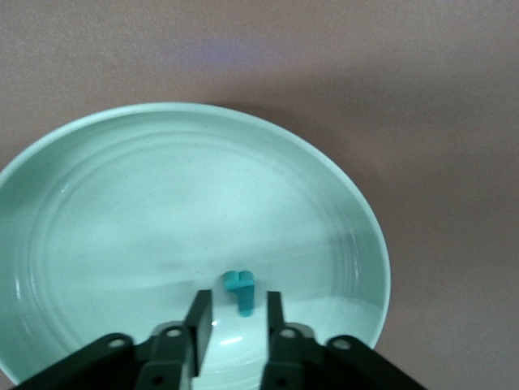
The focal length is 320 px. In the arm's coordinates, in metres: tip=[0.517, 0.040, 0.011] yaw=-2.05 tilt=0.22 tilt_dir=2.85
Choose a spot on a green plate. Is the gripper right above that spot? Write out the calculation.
Green plate: at (122, 204)
Spot straight below the gripper: (240, 300)
Error right in the image ≈ -0.056 m
Error up in the image ≈ 0.056 m
Image right, in the arm's axes = (cos(yaw), sin(yaw)) = (cos(-2.05), sin(-2.05)) = (-0.461, -0.887)
Image up, in the arm's axes = (-sin(yaw), cos(yaw)) = (0.887, -0.461)
Move = error right × image right + error up × image up = -0.056 × (-0.461, -0.887) + 0.056 × (0.887, -0.461) = (0.075, 0.024) m
Target = tip + move = (0.517, 0.040) + (0.075, 0.024) = (0.592, 0.064) m
Length of the move = √(0.075² + 0.024²) = 0.079 m
Lined up (within 0.02 m)? 0.079 ≥ 0.02, so no
